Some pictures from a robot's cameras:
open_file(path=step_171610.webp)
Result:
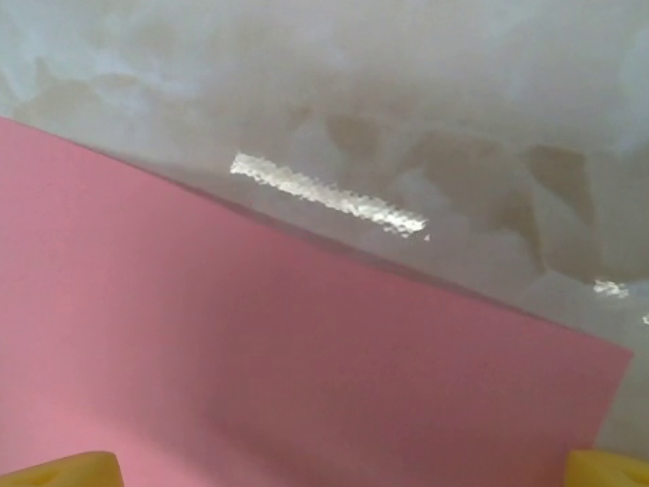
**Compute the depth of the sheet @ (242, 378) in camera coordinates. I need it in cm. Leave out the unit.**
10.8

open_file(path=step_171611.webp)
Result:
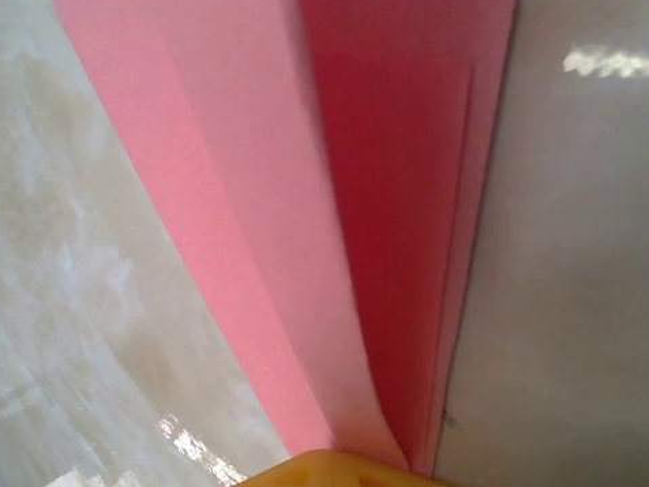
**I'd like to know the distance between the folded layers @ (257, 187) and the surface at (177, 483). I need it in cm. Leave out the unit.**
9.3

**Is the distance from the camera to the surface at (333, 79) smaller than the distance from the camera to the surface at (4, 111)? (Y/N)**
Y

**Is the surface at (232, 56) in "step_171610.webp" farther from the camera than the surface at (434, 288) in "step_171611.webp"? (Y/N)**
Y

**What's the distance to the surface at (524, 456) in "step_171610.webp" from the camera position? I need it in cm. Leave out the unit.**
9.3

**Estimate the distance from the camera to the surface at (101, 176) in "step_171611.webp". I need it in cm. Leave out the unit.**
11.7

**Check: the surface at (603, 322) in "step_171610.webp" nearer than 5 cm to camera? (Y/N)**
N

